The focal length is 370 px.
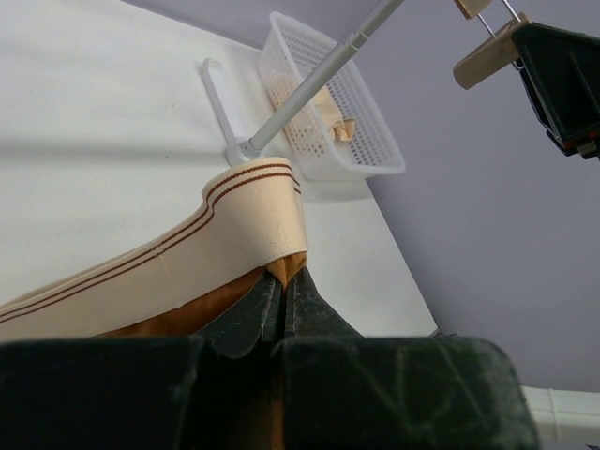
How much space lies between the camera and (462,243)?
30.85 inches

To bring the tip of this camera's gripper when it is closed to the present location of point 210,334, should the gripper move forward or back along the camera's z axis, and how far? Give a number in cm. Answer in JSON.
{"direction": "back", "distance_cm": 7.1}

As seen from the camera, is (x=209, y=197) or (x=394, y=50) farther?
(x=394, y=50)

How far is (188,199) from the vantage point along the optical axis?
48.5 centimetres

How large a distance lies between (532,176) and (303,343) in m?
0.79

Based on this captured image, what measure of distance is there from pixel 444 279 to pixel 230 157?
54.6 centimetres

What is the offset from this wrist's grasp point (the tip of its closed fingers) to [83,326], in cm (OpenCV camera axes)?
(-8.9, 2.6, 0.8)

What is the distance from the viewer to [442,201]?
2.625ft

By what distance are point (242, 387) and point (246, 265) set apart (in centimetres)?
8.2

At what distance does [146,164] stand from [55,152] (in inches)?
3.92

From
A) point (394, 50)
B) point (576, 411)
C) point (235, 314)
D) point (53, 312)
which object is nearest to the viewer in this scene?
point (235, 314)

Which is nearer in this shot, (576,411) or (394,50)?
(576,411)

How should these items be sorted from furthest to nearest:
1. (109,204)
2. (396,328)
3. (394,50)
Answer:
(394,50)
(396,328)
(109,204)

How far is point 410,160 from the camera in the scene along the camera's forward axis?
0.83 metres

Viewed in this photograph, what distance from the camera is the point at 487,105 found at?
2.364ft

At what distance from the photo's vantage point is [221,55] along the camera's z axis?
68.0 cm

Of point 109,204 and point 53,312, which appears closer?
point 53,312

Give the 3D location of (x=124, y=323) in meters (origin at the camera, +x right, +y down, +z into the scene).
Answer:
(-0.075, 0.039, 0.153)

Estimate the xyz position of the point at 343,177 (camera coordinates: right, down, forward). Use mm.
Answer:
(81, -104, 725)

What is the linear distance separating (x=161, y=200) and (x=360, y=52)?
656 mm

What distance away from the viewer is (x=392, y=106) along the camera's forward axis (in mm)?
845

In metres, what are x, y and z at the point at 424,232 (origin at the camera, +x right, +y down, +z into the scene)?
(0.277, 0.004, 0.834)

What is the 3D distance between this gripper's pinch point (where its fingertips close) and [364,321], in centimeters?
50.9

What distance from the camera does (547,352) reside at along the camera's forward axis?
70.8 cm

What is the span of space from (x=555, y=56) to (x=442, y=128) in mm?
573

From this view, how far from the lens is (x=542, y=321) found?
70.7cm

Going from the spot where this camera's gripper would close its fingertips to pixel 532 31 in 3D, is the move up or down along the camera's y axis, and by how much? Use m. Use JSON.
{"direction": "up", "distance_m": 0.143}
